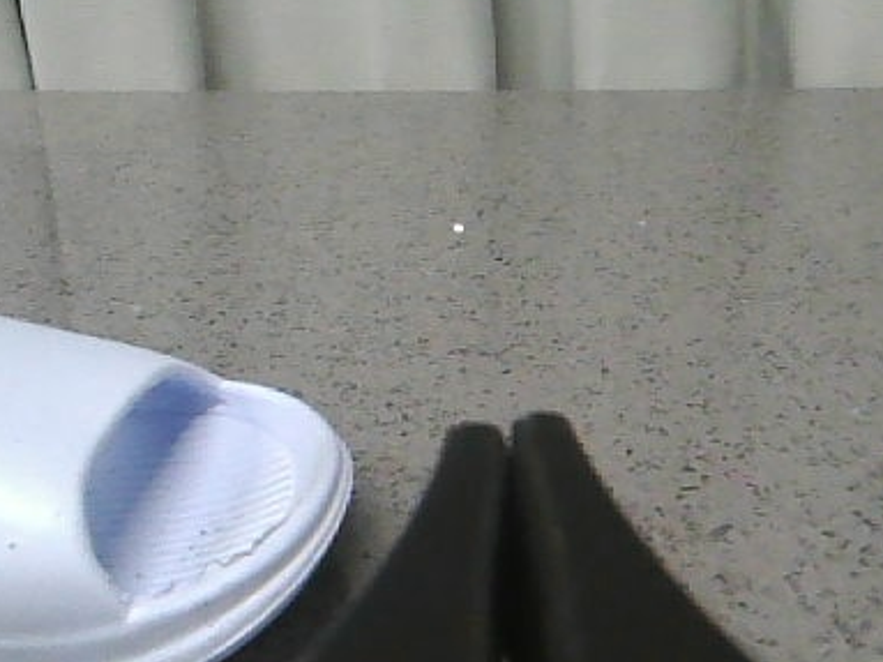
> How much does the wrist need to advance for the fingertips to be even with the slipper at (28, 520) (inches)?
Around 3.2 in.
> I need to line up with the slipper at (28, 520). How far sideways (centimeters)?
Left by 9.0 cm.
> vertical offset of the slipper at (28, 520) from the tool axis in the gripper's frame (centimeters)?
Down by 6.1 cm.
